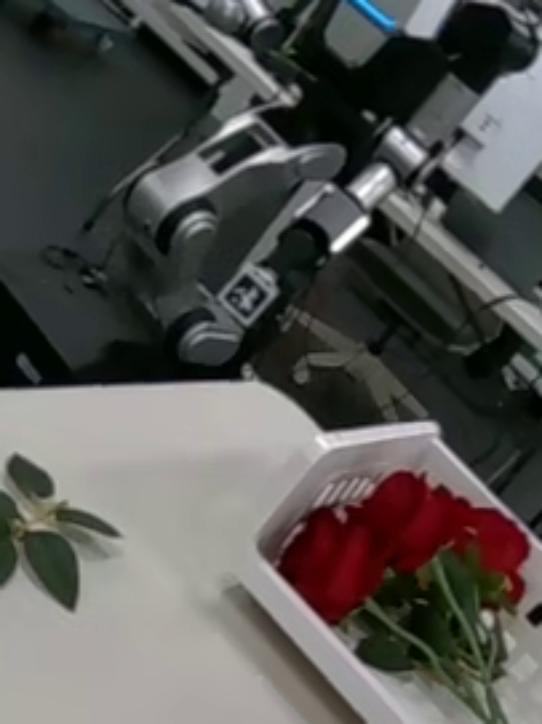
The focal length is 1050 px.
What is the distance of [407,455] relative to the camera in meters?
0.87

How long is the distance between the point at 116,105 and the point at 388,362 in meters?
1.95

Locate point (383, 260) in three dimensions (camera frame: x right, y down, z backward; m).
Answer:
(0.373, -0.329, -3.614)

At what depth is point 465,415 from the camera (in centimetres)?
416.6

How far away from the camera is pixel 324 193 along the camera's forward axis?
213.0 cm

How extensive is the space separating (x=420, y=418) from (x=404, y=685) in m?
3.19

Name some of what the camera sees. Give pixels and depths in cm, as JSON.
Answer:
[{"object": "red flowers", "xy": [391, 546], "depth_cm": 73.4}]

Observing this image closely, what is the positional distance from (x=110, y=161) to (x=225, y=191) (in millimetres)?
2269

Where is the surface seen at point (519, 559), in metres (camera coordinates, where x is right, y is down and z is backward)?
(0.200, 0.160, -0.840)

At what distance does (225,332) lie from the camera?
2.42m

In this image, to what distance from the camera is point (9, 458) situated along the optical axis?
0.67 m

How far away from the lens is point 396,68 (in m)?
2.17

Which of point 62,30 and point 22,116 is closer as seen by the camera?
point 22,116

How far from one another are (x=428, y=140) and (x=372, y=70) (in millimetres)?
177

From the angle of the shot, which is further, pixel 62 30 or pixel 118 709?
pixel 62 30

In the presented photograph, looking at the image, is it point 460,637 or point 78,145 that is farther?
point 78,145

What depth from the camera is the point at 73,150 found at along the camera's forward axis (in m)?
4.15

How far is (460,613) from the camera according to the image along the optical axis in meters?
0.76
